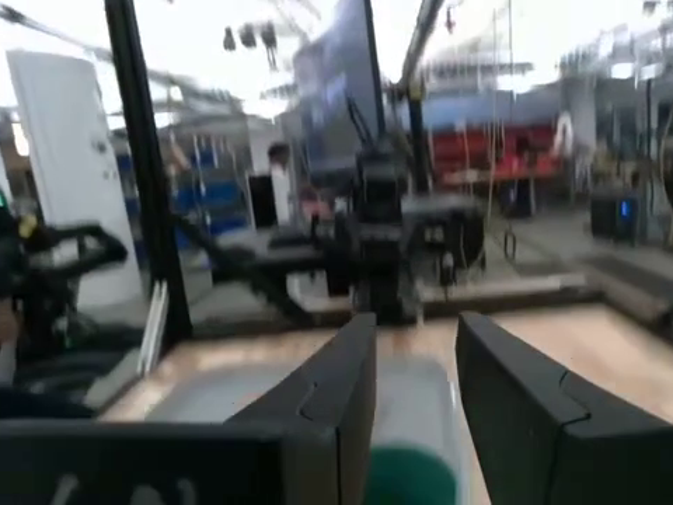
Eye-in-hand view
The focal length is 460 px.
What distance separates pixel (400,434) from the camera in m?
0.470 metres
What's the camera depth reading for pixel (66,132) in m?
3.076 metres
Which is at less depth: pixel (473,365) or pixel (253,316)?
pixel (473,365)
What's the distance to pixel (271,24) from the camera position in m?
4.082 metres
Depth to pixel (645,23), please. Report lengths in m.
4.079 metres
